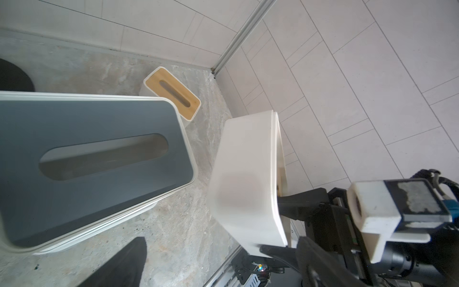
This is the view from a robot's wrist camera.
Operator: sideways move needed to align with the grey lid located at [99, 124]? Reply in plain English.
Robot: To be in line with the grey lid located at [99, 124], the fingertips should slide 13.1 centimeters to the left.
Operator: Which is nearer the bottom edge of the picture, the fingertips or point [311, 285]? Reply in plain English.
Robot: Point [311, 285] is nearer the bottom of the picture than the fingertips.
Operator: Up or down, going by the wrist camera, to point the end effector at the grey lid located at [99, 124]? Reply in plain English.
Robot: Per the wrist feed, pointing the jaws at the grey lid located at [99, 124] needs a move up.
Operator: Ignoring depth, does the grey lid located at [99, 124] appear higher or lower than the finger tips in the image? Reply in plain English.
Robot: In the image, the grey lid located at [99, 124] appears higher than the finger tips.
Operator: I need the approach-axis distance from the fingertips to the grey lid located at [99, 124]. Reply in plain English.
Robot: Moving straight along its axis, the tool tip reaches the level of the grey lid located at [99, 124] after 10.2 centimeters.
